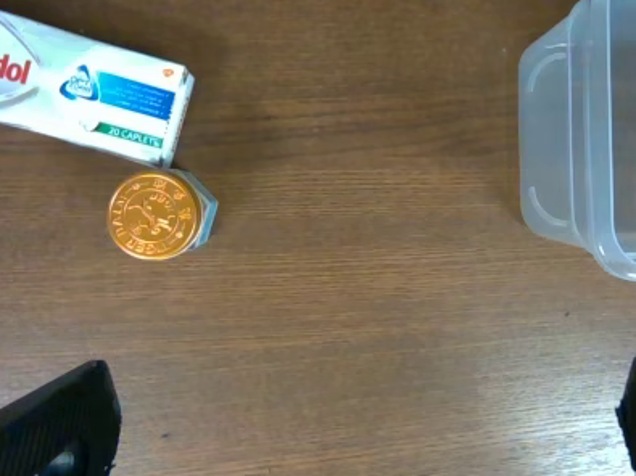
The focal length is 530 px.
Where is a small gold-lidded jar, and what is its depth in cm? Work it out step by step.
Pixel: (160, 214)
Opposite edges: (162, 171), (162, 259)
Span in the image = 259 - 171 = 88 px
True span ≈ 3.8 cm
Depth = focal length * true span / span in the image = 530 * 3.8 / 88 = 22.9 cm
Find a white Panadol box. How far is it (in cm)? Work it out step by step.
Pixel: (42, 69)
Opposite edges: (30, 129), (59, 30)
Span in the image = sqrt((59 - 30)^2 + (129 - 30)^2) = 103 px
True span ≈ 4.8 cm
Depth = focal length * true span / span in the image = 530 * 4.8 / 103 = 24.7 cm
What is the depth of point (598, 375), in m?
0.31
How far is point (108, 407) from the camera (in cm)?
9.2
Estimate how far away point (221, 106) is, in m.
0.28
